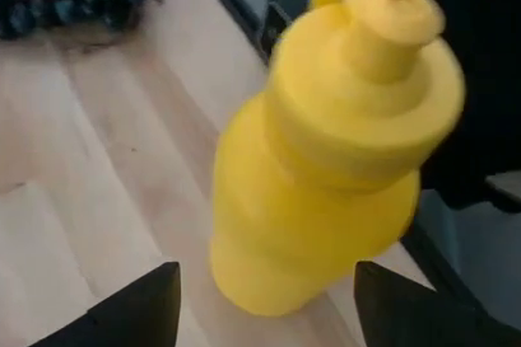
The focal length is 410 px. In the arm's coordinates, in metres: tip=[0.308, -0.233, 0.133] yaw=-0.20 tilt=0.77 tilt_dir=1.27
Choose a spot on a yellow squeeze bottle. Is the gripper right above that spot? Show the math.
Yellow squeeze bottle: at (328, 142)
Spot straight below the gripper: (229, 335)
Gap right in the picture: about 0.009 m
Gap up in the picture: about 0.023 m
Picture right, in the arm's axes = (cos(yaw), sin(yaw)) = (cos(-0.20), sin(-0.20)) = (0.980, -0.199)
Picture up, in the arm's axes = (-sin(yaw), cos(yaw)) = (0.199, 0.980)
Move = gap right * picture right + gap up * picture up = 0.009 * (0.980, -0.199) + 0.023 * (0.199, 0.980) = (0.013, 0.021) m
Target = tip + move = (0.308, -0.233) + (0.013, 0.021) = (0.321, -0.212) m
Length of the move = sqrt(0.013^2 + 0.021^2) = 0.025 m
Lined up (within 0.02 m)? 0.025 >= 0.02, so no
